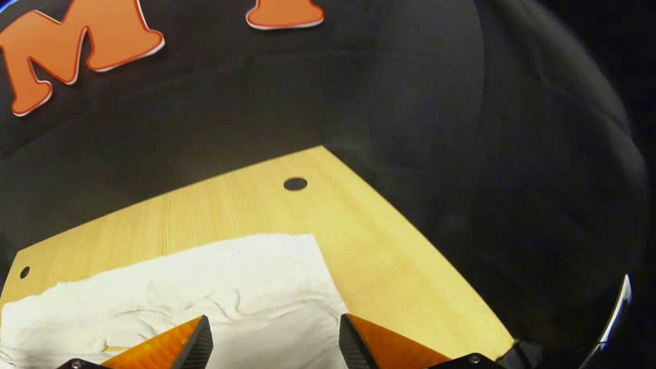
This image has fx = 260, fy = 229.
Pixel (x=257, y=283) has a depth from the camera of 0.224 metres.
Pixel (x=104, y=136) has a depth from the camera of 0.373 metres.
Pixel (x=91, y=79) has a depth from the camera of 0.264 metres.
Pixel (x=304, y=293) has a depth from the camera of 0.224 metres.
Pixel (x=263, y=320) has a depth from the camera of 0.198 metres.
Pixel (x=221, y=312) has a depth from the camera of 0.200 metres.
Pixel (x=97, y=56) lies at roughly 0.237 metres from the camera.
